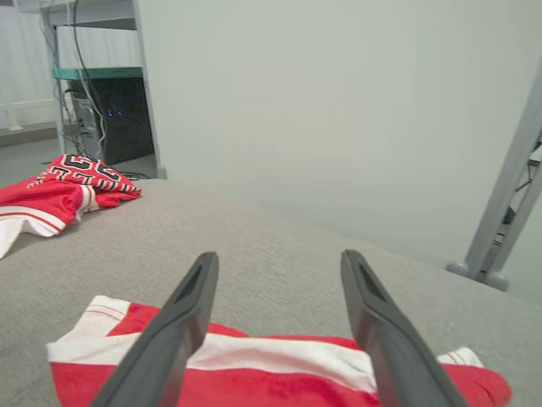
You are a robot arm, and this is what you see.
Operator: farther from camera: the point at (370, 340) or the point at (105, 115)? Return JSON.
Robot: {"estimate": "point at (105, 115)"}
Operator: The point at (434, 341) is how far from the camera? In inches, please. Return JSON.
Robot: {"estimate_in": 9.9}
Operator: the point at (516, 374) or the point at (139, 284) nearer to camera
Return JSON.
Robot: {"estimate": "point at (516, 374)"}
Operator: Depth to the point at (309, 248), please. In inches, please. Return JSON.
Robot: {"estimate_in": 14.9}
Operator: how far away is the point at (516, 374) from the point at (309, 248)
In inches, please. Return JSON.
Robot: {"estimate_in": 8.7}
